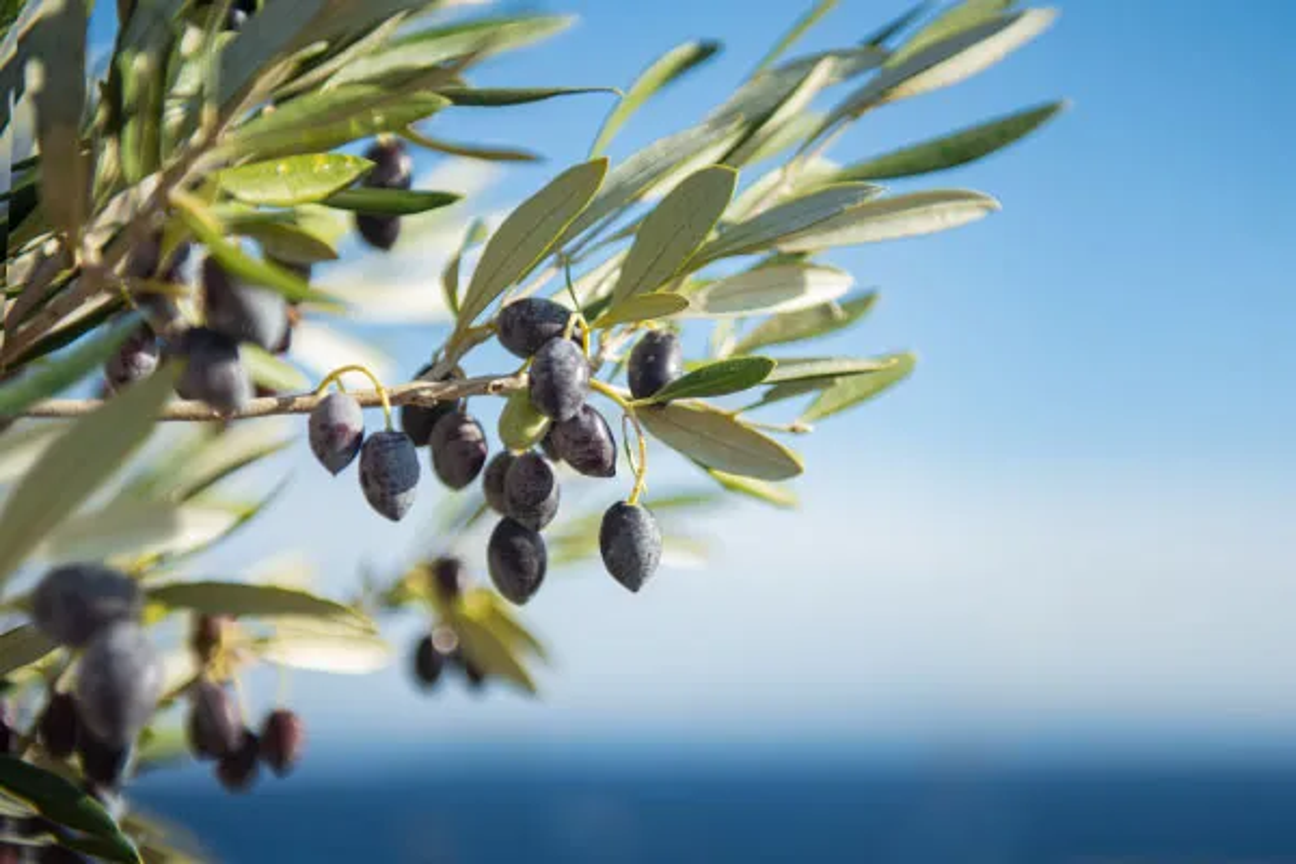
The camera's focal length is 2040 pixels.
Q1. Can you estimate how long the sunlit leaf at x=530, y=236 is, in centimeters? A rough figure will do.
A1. Around 4 centimeters

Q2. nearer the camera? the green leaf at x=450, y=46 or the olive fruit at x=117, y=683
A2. The olive fruit

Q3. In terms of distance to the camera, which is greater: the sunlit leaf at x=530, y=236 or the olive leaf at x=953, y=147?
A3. The olive leaf

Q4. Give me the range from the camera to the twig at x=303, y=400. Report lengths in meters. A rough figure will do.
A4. Around 0.40 meters

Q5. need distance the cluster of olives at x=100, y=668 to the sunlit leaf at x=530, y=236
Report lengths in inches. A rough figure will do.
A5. Around 5 inches

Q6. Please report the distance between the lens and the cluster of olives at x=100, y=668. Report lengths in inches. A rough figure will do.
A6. Around 12 inches

